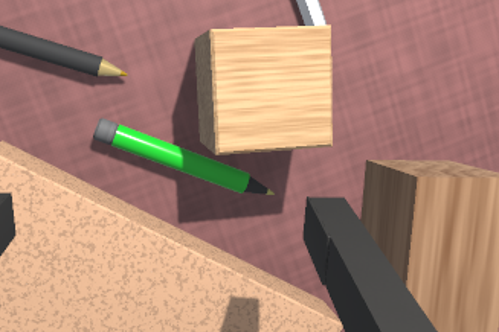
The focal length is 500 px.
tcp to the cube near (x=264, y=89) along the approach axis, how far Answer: 4.4 cm
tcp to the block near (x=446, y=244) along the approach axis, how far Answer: 4.4 cm
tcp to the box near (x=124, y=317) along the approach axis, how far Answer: 3.8 cm
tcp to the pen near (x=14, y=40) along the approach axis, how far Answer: 7.1 cm
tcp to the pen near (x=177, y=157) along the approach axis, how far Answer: 7.0 cm
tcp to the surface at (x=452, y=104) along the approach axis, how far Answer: 10.1 cm
